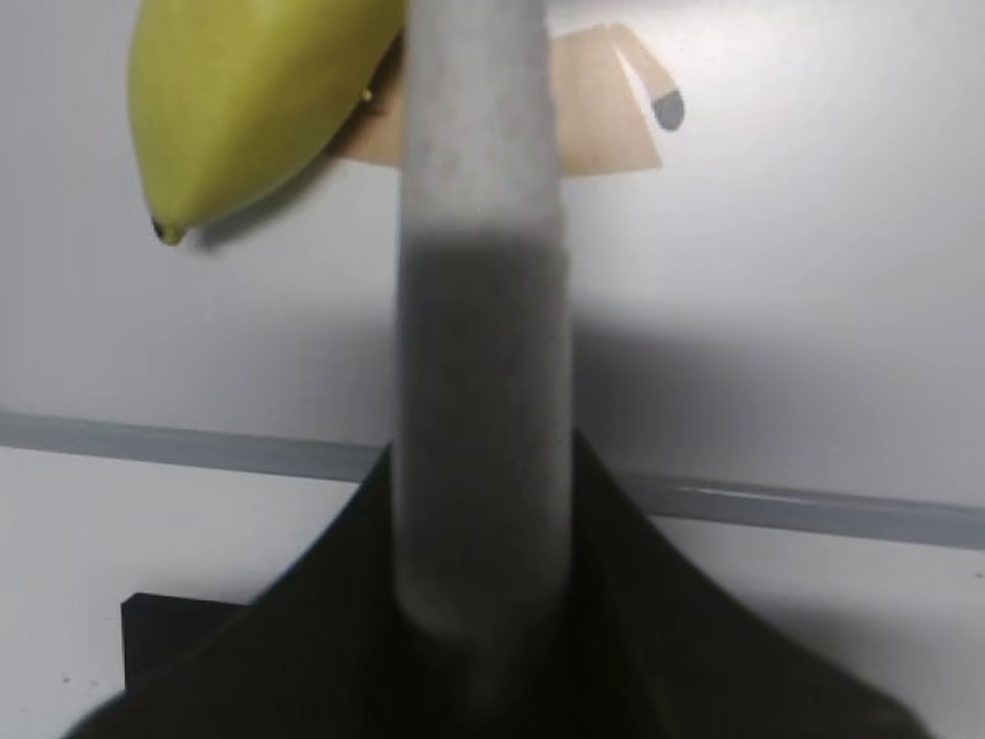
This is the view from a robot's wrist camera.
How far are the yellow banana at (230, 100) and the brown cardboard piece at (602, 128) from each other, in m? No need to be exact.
0.06

